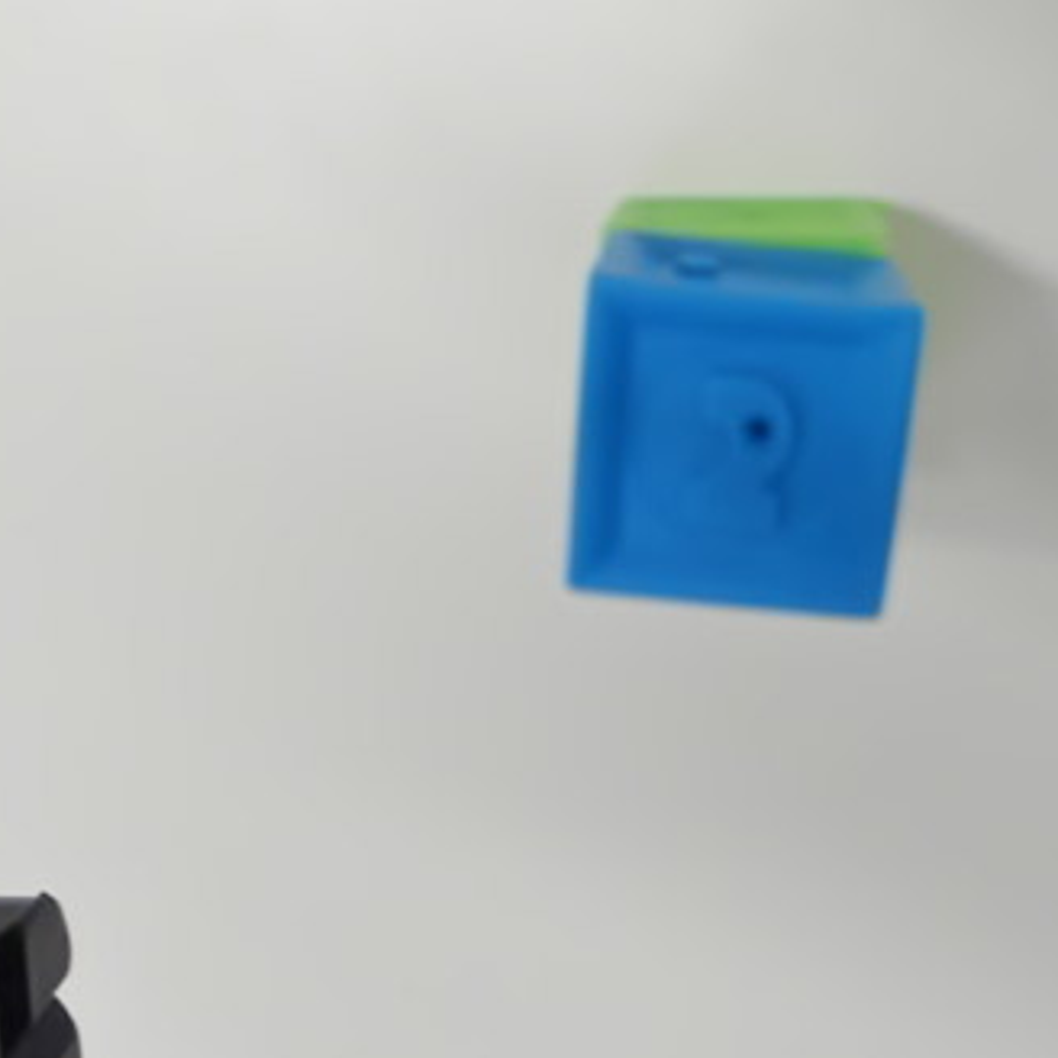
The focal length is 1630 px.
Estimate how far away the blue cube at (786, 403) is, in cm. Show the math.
Physical size ≈ 5.2 cm
Edges: (584, 387), (909, 414)
Size in the image = sqrt((909 - 584)^2 + (414 - 387)^2) = 326 px
Distance from the camera = focal length * physical size / size in the image = 1630 * 5.2 / 326 = 26.0 cm
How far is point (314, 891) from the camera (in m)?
0.406
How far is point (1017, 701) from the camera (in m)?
0.390
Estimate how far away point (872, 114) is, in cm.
35.1
